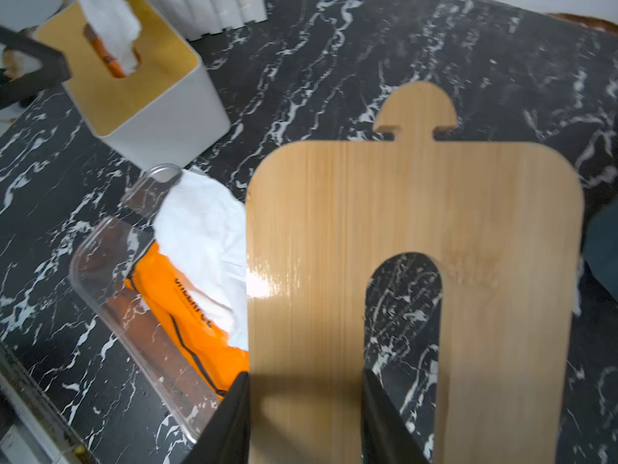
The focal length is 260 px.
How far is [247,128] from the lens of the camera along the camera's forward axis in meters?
0.356

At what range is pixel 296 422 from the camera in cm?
9.8

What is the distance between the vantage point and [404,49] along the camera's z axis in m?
0.365

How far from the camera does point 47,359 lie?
29.2 cm

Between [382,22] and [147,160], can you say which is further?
[382,22]

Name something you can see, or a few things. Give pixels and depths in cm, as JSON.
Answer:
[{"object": "wooden lid", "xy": [346, 240], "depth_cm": 9.9}, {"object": "white tissue box", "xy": [138, 95], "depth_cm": 26.5}]

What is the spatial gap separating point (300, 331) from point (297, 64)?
0.384 metres

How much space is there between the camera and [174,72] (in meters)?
0.269

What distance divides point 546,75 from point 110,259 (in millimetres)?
523

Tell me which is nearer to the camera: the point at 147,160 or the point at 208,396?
the point at 208,396

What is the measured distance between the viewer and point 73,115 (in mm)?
400

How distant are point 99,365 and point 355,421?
0.321 meters

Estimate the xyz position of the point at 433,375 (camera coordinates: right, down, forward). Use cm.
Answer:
(11.7, 12.7, 24.5)

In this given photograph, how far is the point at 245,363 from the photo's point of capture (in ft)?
0.627

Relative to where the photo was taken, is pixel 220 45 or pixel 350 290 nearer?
pixel 350 290

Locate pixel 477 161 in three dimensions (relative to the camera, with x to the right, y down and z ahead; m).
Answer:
(0.062, -0.024, 0.097)

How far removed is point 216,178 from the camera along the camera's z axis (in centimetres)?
33.8

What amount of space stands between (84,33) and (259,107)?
0.211 metres
